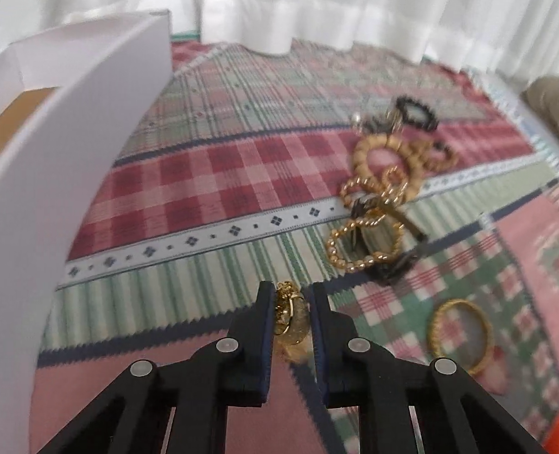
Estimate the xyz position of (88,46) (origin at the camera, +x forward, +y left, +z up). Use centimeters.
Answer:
(25.0, 25.4, 23.1)

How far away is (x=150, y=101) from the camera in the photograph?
27.5 cm

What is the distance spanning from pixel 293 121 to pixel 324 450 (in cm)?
29.7

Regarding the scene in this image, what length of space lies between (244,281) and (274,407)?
0.285ft

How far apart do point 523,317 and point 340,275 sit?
0.672ft

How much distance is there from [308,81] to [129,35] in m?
0.24

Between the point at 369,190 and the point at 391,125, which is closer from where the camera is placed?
the point at 369,190

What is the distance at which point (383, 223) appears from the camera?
0.23 metres

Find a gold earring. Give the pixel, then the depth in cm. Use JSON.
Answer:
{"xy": [290, 321], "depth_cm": 13.1}

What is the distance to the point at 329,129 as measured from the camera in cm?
29.1

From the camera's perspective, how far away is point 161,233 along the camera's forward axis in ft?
0.66

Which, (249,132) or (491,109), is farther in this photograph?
(491,109)

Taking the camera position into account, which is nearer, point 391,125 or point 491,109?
point 391,125

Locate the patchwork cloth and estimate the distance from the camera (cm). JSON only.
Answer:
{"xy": [200, 208], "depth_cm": 21.7}

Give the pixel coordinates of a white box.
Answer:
(30, 172)

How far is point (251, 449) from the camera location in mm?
130

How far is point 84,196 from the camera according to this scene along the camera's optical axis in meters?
0.19

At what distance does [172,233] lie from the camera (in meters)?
0.20

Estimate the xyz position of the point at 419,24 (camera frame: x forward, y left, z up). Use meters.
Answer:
(0.393, -0.269, 0.390)

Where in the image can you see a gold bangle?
[462,335]

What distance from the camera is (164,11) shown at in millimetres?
231
